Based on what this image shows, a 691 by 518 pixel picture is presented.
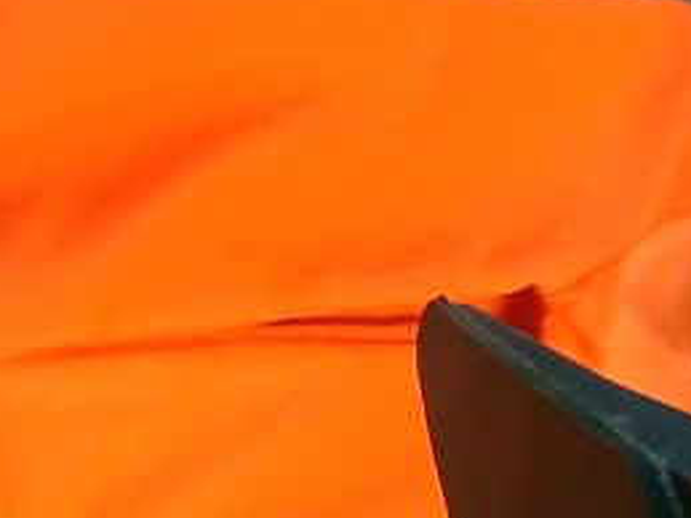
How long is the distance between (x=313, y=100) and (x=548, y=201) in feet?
0.422

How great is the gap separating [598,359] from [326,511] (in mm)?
121

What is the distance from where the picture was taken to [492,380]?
0.121 m

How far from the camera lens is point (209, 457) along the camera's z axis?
1.081 feet

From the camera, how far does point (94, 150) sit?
0.270m

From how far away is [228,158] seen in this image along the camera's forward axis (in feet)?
0.989

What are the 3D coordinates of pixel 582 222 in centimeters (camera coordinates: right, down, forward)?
(8.8, -1.5, 42.1)

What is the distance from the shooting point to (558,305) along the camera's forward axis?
413 millimetres

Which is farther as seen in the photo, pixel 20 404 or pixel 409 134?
pixel 409 134

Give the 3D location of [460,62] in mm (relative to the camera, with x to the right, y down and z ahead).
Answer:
(38, -67, 365)

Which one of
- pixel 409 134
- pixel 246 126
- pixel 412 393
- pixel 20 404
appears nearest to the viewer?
pixel 20 404

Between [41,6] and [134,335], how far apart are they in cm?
9.5

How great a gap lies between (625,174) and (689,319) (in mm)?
102

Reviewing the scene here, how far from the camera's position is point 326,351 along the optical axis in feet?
1.149

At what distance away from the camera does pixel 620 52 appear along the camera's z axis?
16.99 inches

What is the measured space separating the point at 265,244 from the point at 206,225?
0.024 m

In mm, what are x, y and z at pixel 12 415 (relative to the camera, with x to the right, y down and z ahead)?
(-88, 42, 272)

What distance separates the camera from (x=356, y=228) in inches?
13.64

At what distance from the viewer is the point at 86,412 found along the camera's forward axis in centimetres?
28.9

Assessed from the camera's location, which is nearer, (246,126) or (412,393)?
(246,126)

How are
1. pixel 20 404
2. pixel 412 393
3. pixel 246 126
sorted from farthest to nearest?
pixel 412 393
pixel 246 126
pixel 20 404

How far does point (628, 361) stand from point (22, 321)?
0.258m
